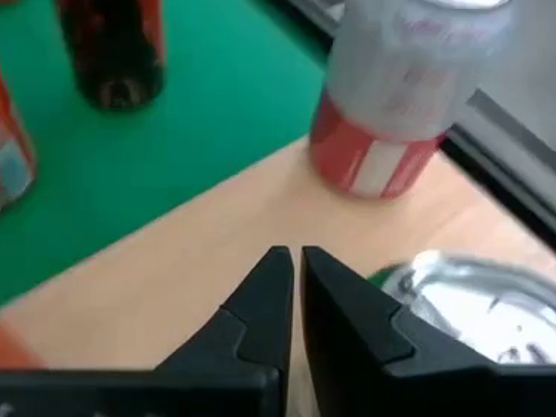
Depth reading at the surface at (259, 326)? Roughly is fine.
Approx. 3in.
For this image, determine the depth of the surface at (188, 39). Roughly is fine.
Approx. 15in.
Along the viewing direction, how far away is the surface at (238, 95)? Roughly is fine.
Approx. 14in.
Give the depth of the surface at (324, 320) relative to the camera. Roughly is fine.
Approx. 3in.
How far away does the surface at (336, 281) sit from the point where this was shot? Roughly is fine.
Approx. 3in.
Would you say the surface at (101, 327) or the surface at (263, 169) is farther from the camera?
The surface at (263, 169).
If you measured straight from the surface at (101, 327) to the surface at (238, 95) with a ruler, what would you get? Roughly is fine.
Approx. 8in.
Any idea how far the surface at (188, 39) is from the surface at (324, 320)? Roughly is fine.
Approx. 13in.
